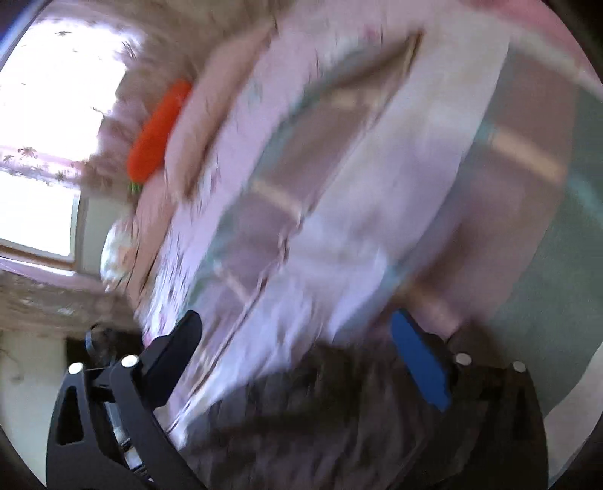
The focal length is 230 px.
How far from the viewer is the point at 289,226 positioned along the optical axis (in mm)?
344

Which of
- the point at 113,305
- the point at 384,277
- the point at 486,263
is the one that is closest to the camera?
the point at 486,263

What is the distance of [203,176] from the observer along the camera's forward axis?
1.993 ft

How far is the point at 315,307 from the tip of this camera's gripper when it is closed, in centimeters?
16.6

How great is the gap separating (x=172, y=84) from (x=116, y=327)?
146.9cm

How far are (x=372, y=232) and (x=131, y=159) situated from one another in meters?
1.030

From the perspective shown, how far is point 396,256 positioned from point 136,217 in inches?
39.41

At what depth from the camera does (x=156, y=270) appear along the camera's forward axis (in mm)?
781

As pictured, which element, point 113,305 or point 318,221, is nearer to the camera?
point 318,221

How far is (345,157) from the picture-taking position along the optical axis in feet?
0.965

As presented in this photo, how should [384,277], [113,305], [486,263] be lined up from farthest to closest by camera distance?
[113,305] > [384,277] > [486,263]

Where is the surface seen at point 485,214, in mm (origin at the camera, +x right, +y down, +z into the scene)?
(189, -34, 172)

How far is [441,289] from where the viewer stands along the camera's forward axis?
19.6cm

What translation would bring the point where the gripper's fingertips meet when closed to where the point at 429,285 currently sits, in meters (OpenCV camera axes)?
(0.133, 0.000, 0.075)

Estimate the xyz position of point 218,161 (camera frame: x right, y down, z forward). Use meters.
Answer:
(-0.205, -0.231, 0.556)

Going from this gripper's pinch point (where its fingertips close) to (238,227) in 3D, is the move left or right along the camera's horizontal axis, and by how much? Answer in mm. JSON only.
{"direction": "left", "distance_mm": 113}

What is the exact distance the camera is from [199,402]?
43.8 centimetres

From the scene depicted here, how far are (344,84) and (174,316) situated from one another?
27.40 inches

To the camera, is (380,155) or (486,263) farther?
(380,155)

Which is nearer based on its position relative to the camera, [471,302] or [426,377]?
[426,377]

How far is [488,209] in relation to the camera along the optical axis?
170 millimetres

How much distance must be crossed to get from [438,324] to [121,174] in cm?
125.2

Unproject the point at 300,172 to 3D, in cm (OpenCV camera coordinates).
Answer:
(0.6, -11.8, 34.4)

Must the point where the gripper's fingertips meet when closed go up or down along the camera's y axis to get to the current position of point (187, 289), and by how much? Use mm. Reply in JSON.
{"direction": "down", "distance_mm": 68}

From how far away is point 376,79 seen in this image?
270 mm

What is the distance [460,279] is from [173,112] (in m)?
1.026

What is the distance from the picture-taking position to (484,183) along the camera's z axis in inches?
6.83
